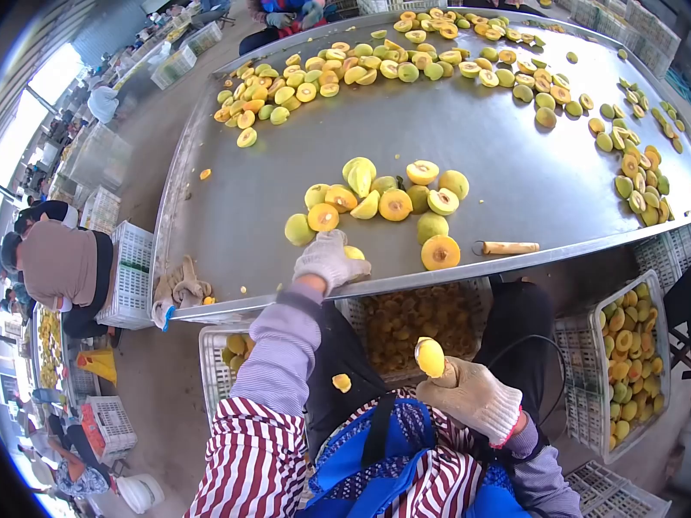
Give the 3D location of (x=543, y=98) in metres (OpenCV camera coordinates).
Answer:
(0.535, -0.451, 0.475)

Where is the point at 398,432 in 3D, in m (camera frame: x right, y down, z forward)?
(0.073, 0.258, 0.327)

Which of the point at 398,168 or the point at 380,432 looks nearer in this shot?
the point at 380,432

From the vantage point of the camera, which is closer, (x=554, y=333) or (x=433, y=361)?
(x=433, y=361)

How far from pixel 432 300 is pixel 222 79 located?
4.260 ft

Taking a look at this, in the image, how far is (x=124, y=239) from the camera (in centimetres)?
102.3

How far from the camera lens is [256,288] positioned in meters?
0.562

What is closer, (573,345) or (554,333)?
(573,345)

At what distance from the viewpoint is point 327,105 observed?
671 mm

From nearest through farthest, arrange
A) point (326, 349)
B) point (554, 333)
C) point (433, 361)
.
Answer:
point (433, 361) → point (326, 349) → point (554, 333)

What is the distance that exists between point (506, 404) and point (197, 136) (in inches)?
44.45

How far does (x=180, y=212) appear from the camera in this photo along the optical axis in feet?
2.277

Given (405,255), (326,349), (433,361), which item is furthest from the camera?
(405,255)

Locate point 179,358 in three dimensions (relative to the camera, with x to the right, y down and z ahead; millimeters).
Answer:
(-804, 471, 1025)

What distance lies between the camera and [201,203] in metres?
0.686

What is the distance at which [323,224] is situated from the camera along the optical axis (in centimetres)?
52.2

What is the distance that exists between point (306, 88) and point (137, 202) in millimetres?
1641

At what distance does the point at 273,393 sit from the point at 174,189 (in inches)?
29.98

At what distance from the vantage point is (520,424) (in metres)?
0.197

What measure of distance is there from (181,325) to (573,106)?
1674 mm

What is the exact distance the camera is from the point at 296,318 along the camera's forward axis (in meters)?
0.332

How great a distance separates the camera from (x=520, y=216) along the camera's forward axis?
0.444 metres

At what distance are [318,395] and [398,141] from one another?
0.560m
